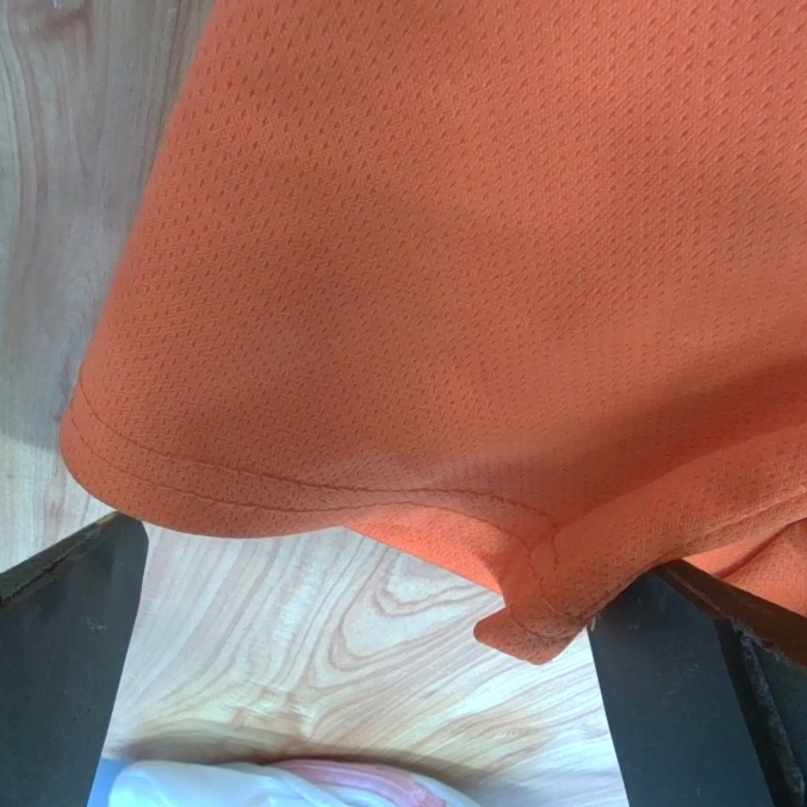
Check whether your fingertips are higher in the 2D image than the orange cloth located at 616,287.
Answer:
no
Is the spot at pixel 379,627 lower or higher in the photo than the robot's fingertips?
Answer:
lower
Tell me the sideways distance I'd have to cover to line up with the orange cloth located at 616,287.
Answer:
1.3 inches right
